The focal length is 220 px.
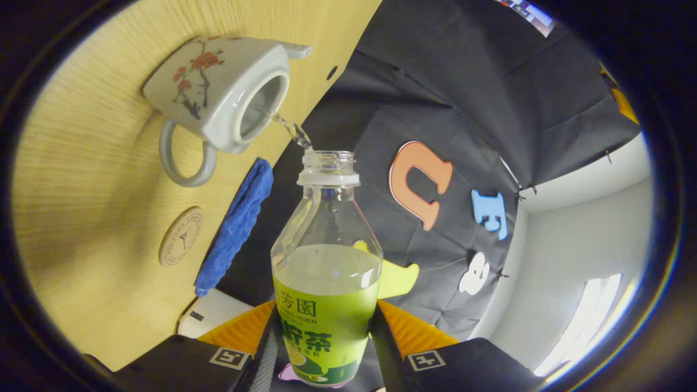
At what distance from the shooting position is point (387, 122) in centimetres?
80.2

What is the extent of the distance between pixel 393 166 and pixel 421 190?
166 millimetres

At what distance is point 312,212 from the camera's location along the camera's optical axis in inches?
4.14

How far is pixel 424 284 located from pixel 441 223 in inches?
11.79

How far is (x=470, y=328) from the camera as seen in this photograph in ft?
2.909

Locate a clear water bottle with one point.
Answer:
(326, 282)

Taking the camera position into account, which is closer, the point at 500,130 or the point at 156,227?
the point at 156,227

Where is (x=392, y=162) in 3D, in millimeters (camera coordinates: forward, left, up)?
(786, -164, 142)

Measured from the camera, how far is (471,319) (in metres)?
0.894

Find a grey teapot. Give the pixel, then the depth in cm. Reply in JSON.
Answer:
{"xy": [201, 87], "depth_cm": 6.3}

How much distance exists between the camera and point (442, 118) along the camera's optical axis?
93.2 centimetres

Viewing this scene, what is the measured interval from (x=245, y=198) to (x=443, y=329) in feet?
3.581

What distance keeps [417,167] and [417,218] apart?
0.757ft

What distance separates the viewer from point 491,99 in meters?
0.658

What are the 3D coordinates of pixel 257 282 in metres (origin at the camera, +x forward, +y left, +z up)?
(0.559, 0.270, -0.295)

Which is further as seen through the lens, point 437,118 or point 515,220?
point 515,220

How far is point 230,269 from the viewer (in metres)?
0.545

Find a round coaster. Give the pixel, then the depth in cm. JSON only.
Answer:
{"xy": [181, 235], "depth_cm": 21.7}

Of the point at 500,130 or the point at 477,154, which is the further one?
the point at 477,154

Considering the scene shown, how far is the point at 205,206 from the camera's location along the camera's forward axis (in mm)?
278
